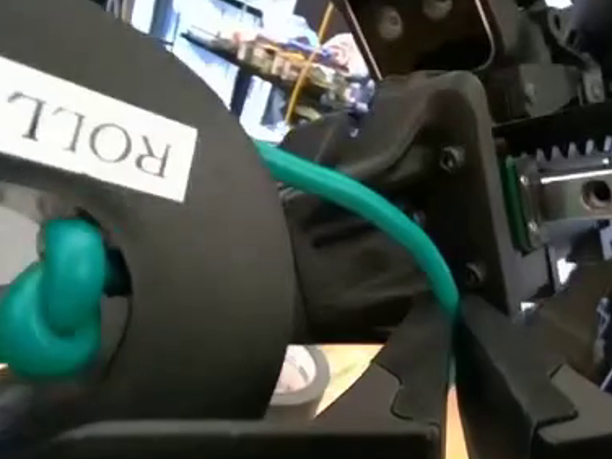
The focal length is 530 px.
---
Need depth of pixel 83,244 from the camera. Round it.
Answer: Looking through the camera, pixel 83,244 is about 8cm away.
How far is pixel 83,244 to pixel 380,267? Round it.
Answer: distance from pixel 83,244 to pixel 380,267 is roughly 5cm
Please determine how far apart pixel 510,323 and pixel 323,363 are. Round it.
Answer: The real-world distance between pixel 510,323 and pixel 323,363 is approximately 40cm.
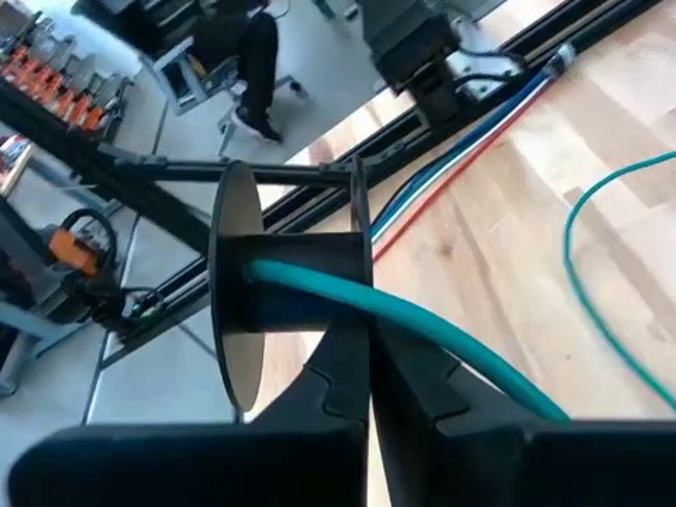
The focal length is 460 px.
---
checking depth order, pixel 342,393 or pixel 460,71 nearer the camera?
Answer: Of pixel 460,71 and pixel 342,393, the one nearer the lens is pixel 342,393.
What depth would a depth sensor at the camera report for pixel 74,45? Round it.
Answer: The depth of pixel 74,45 is 430cm.
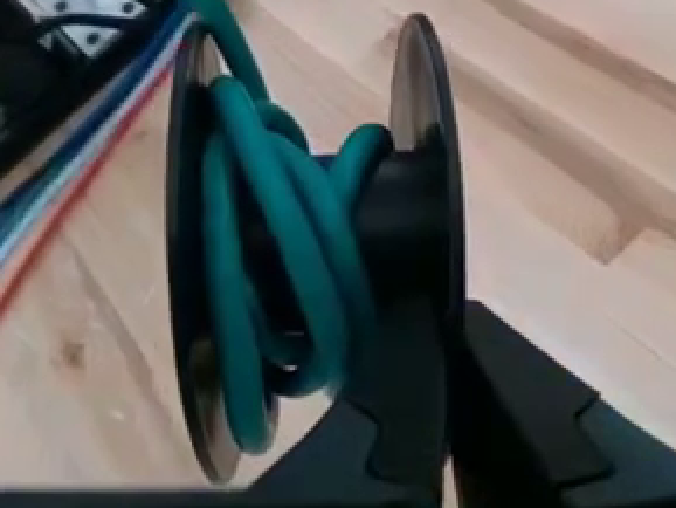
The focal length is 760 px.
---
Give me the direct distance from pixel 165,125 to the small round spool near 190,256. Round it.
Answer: distance from pixel 165,125 to the small round spool near 190,256 is roughly 36cm
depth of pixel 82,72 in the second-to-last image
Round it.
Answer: Pixel 82,72 in the second-to-last image lies at roughly 426cm from the camera.
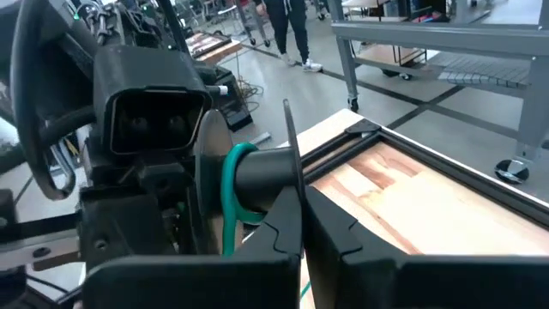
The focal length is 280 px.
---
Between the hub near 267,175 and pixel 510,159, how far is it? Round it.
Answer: Between pixel 510,159 and the hub near 267,175, the distance is 176cm.
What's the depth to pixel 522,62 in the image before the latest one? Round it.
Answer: The distance between the lens and pixel 522,62 in the image before the latest one is 37cm.
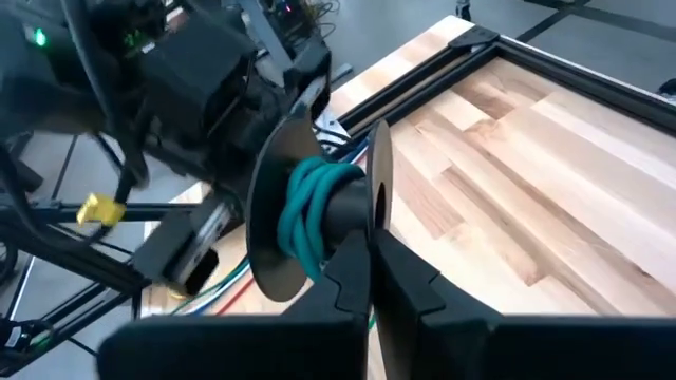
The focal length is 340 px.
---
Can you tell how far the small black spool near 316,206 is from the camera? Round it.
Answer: The estimated depth of the small black spool near 316,206 from the camera is 12cm.
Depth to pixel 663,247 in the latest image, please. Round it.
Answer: From the lens, pixel 663,247 in the latest image is about 31cm away.
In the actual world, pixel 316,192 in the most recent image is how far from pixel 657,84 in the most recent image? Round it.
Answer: The segment joining pixel 316,192 in the most recent image and pixel 657,84 in the most recent image has a length of 172cm.
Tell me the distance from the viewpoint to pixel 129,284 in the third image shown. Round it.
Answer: The estimated depth of pixel 129,284 in the third image shown from the camera is 41cm.
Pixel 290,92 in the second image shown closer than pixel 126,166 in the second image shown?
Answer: No.
